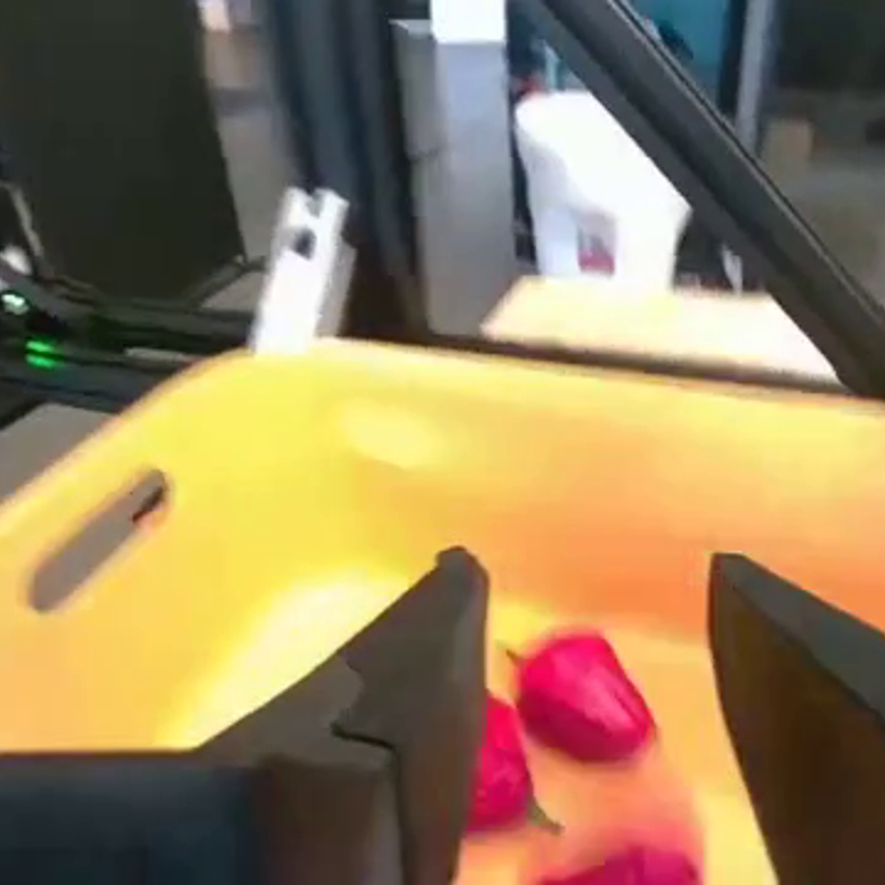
What is the remaining forward travel for the fingers to reach the yellow basket at pixel column 844, row 532? Report lengths in meters.
0.077 meters
Lateral offset, tool tip to the yellow basket at pixel column 844, row 532? Report lengths in meters.
right: 0.066 meters
